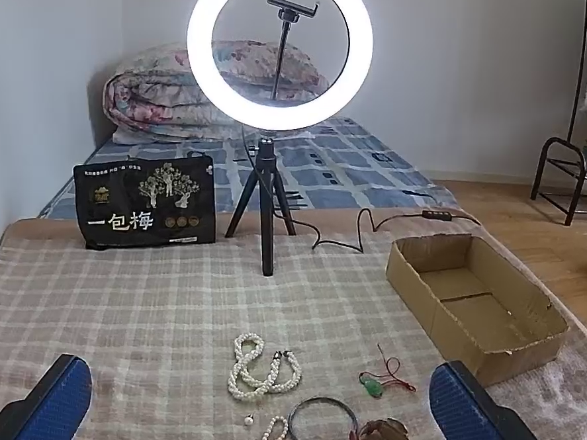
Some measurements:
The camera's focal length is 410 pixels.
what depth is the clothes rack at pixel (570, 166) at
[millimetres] 1700 millimeters
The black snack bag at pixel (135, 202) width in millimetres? 146 millimeters
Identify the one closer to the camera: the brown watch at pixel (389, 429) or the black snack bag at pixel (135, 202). the brown watch
